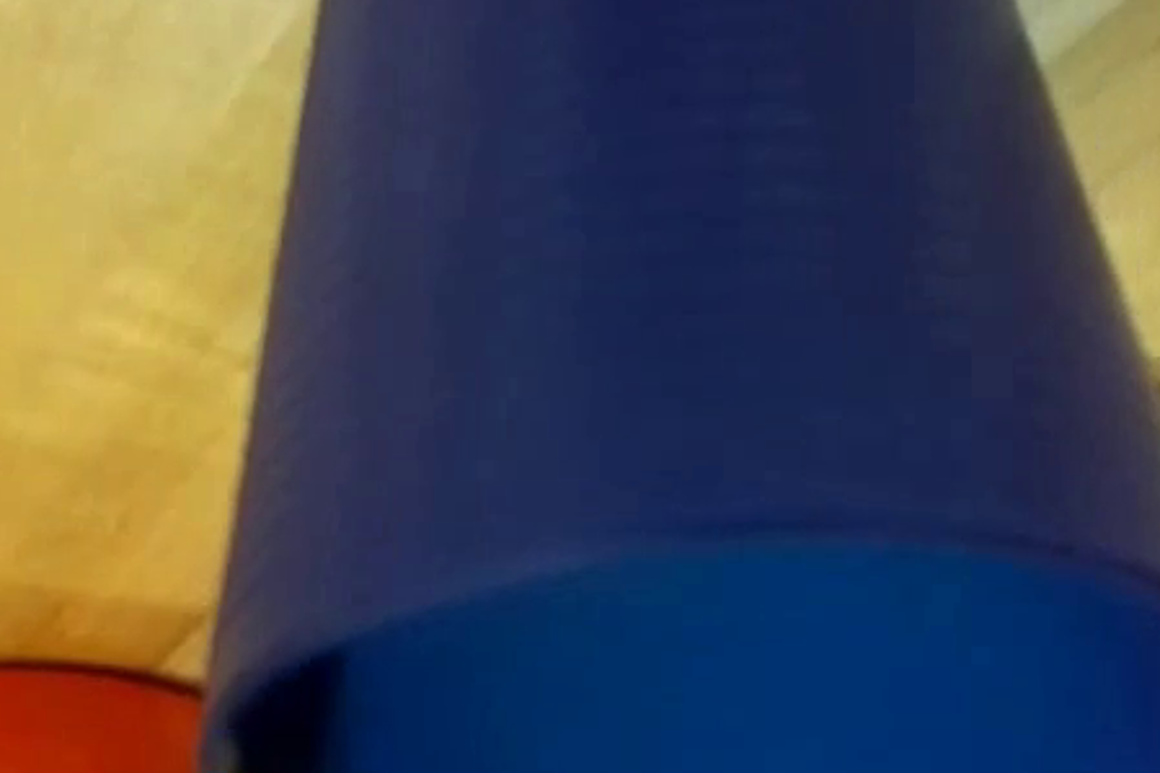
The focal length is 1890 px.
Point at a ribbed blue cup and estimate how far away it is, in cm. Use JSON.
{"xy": [613, 518], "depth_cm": 11.3}
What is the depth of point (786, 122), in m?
0.132
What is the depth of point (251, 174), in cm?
23.2
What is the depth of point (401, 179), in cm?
14.1
